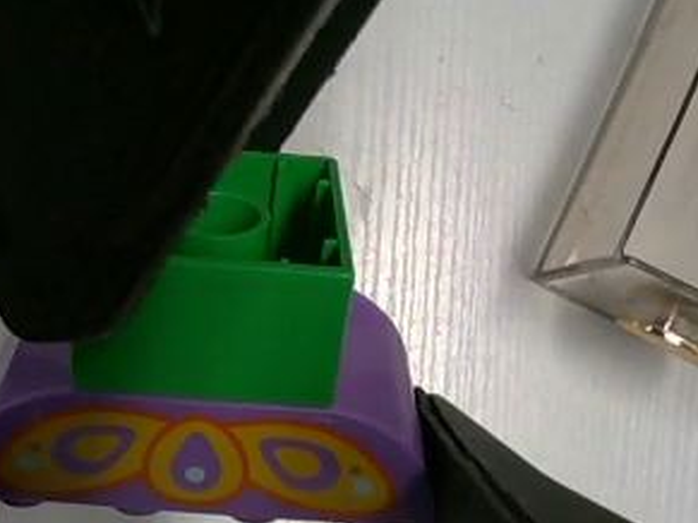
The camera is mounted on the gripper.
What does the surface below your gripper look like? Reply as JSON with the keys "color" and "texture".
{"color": "whitish grey", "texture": "fine streaks like wood grain"}
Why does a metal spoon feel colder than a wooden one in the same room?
Metal conducts heat away from your hand faster than wood does.
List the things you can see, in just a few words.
Green brick, purple patterned brick, dark gripper fingers, metallic boxy object.
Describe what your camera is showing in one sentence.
A green toy brick with its hollow side showing and a purple rounded brick with a yellow and orange pattern are close to the camera by dark gripper fingers, with a shiny metallic object off to the right on a pale surface.
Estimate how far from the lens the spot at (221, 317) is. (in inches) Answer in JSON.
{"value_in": 4.2}
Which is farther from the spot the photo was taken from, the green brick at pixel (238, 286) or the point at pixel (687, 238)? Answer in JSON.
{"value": "point at pixel (687, 238)"}
